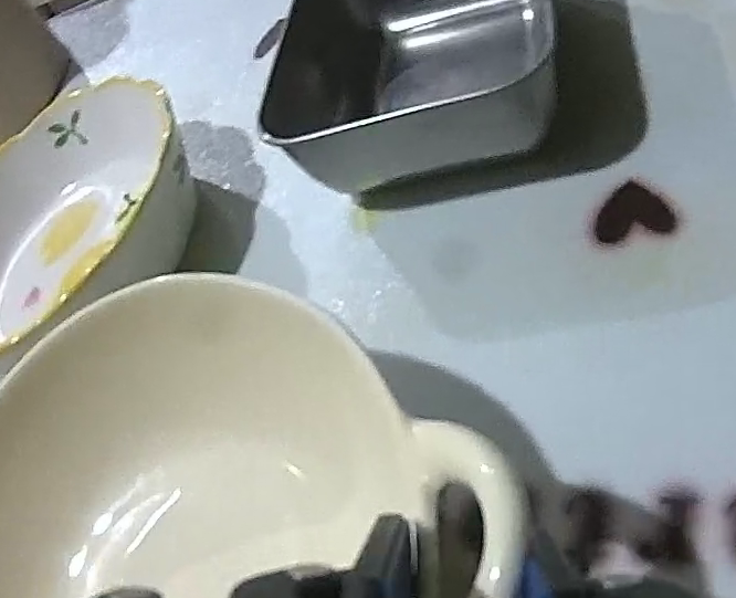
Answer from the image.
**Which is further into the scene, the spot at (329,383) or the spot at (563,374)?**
The spot at (563,374)

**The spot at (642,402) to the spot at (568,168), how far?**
Approximately 93 mm

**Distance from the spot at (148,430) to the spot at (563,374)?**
Approximately 121 mm

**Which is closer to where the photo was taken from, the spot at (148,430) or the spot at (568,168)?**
The spot at (148,430)

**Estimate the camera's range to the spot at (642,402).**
Approximately 212 mm

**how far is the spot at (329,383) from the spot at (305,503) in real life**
Approximately 34 mm

